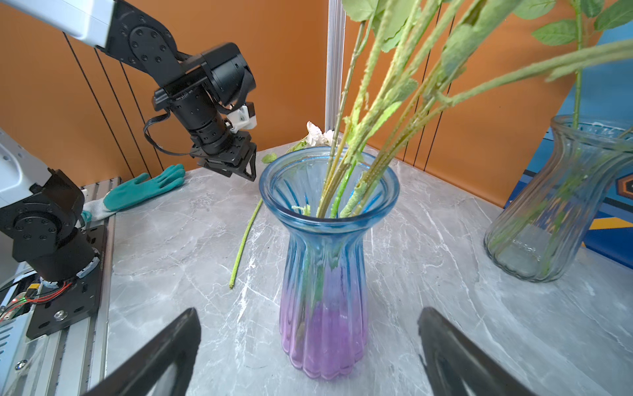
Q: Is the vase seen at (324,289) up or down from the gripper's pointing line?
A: down
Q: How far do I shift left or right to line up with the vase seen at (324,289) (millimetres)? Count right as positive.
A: +11
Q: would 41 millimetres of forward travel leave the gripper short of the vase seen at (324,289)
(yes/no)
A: Yes.
